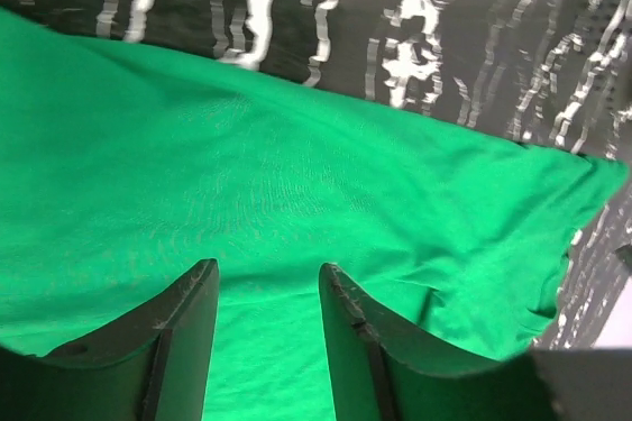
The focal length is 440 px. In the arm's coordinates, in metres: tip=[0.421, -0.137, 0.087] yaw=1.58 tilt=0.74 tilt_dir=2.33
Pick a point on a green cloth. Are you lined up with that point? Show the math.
Green cloth: pixel (86, 166)
Going straight down, the gripper lands at: (187, 209)
Gap right in the image ≈ -0.041 m
Gap up in the image ≈ 0.026 m
Image right, in the arm's axes = (cos(yaw), sin(yaw)) = (cos(1.58), sin(1.58)) = (-0.009, 1.000)
Image up, in the arm's axes = (-sin(yaw), cos(yaw)) = (-1.000, -0.009)
Move = gap right · image right + gap up · image up = -0.041 · (-0.009, 1.000) + 0.026 · (-1.000, -0.009) = (-0.026, -0.041) m
New position = tip + move = (0.421, -0.137) + (-0.026, -0.041) = (0.395, -0.178) m
Length of the move = √((-0.026)² + (-0.041)²) = 0.049 m
Lined up (within 0.02 m)? 0.049 ≥ 0.02, so no
